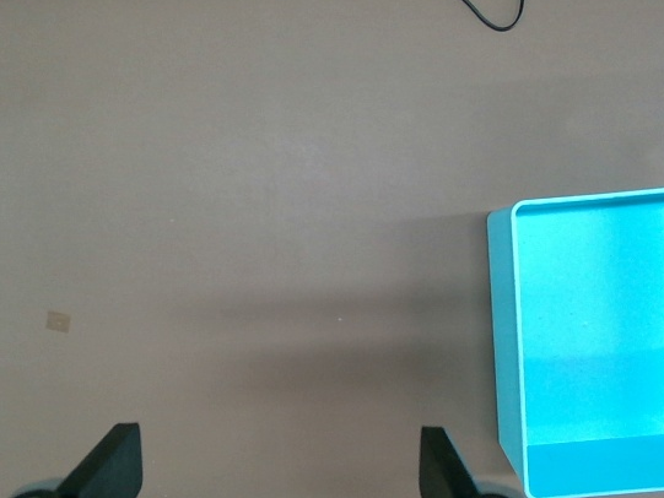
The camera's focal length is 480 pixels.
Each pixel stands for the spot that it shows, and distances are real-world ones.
the spot at pixel [560, 225] to the spot at pixel [208, 352] straight line:
0.46 metres.
the spot at pixel [208, 352] range from camera:
0.58 metres.
camera depth of the spot at pixel [386, 85]:
0.57 metres.
